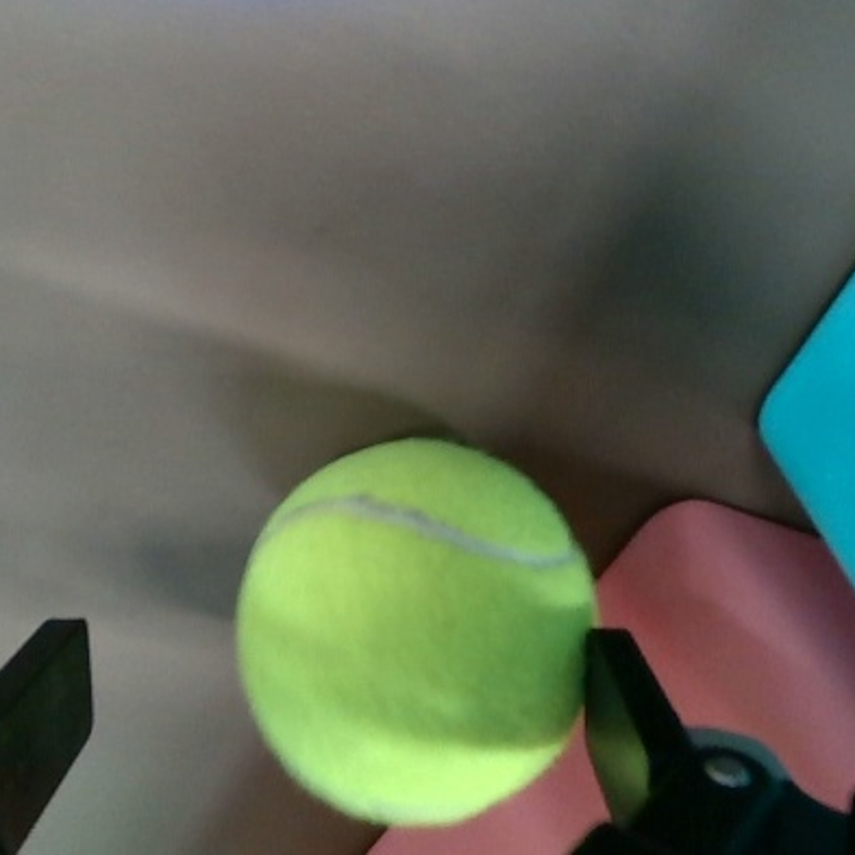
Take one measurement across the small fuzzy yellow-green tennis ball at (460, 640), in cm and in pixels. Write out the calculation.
Physical size ≈ 6.0 cm
Opposite edges: (237, 602), (584, 662)
Apparent size = √((584 − 237)² + (662 − 602)²) = 352 px
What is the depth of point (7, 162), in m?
0.117
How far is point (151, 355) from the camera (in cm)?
13.7
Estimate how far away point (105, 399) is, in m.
0.140
